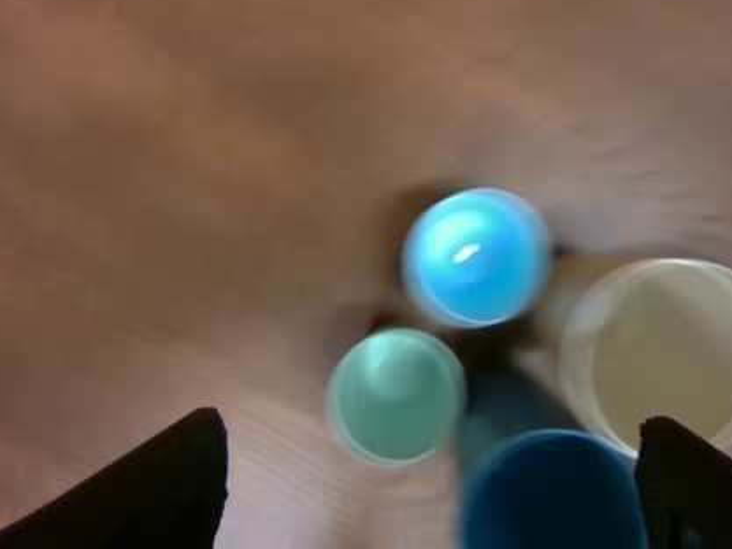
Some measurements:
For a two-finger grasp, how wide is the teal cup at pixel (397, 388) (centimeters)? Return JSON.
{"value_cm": 7.8}
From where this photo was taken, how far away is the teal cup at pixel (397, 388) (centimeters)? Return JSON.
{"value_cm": 34.7}
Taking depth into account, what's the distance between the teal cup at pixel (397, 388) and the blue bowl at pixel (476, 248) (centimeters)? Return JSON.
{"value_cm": 9.8}
